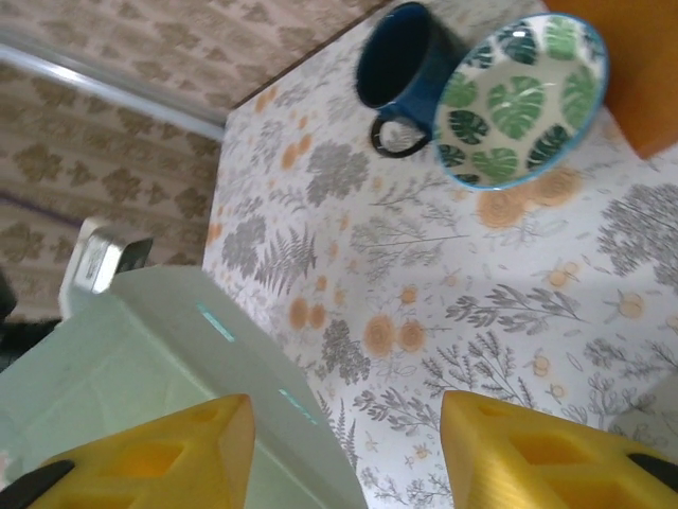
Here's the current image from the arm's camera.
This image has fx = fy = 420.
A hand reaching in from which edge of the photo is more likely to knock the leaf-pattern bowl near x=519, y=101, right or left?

right

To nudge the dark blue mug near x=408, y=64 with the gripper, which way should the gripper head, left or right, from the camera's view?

right

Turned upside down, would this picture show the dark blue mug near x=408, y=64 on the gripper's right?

no

